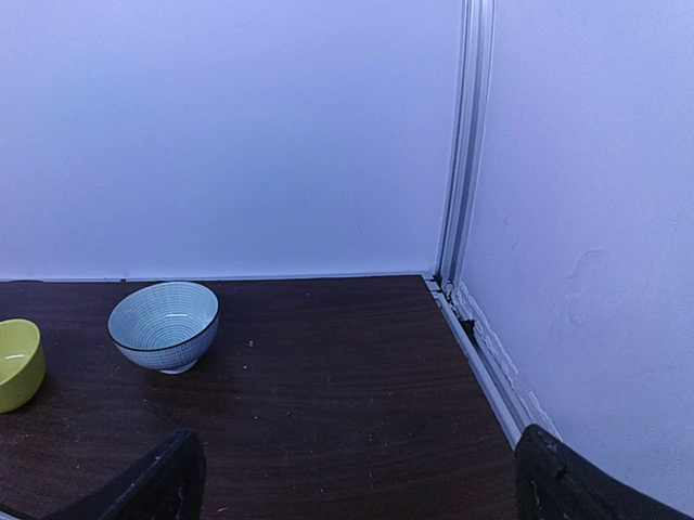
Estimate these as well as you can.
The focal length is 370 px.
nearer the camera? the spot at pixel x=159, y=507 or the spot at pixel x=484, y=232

The spot at pixel x=159, y=507.

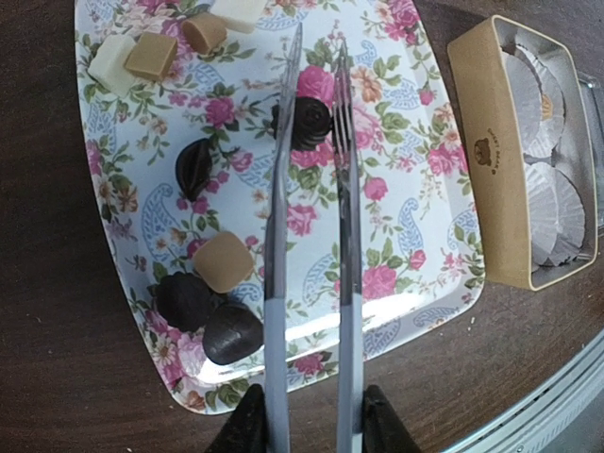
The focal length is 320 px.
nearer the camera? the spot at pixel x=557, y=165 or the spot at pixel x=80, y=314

The spot at pixel x=80, y=314.

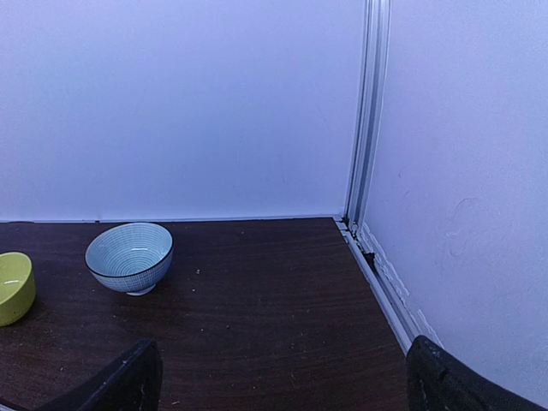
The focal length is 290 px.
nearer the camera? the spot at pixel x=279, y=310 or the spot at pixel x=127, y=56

The spot at pixel x=279, y=310.

